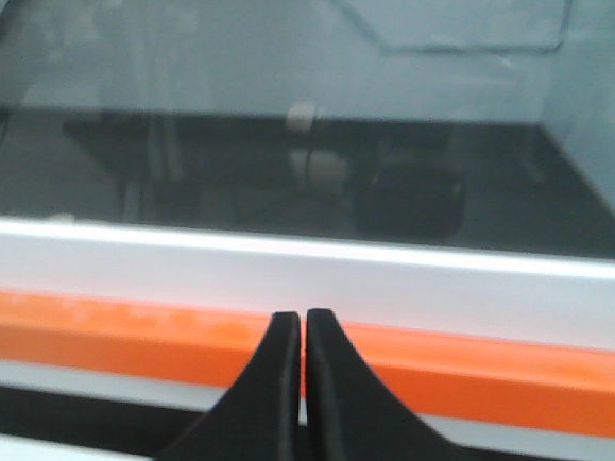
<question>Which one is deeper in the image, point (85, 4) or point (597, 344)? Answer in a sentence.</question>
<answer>Comparing point (85, 4) and point (597, 344), the more distant object is point (85, 4).</answer>
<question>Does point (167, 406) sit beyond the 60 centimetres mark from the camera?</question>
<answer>nope</answer>
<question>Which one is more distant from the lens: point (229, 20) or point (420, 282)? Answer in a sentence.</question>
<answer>Of point (229, 20) and point (420, 282), the more distant from the viewpoint is point (229, 20).</answer>
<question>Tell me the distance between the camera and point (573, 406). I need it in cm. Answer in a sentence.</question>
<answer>The camera is separated from point (573, 406) by 20.3 centimetres.</answer>
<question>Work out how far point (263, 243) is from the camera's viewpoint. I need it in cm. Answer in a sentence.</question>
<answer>The distance from the camera to point (263, 243) comes out to 21.9 centimetres.</answer>
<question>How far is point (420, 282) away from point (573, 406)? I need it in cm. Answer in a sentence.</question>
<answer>A string stretched from point (420, 282) to point (573, 406) would measure 7.2 centimetres.</answer>
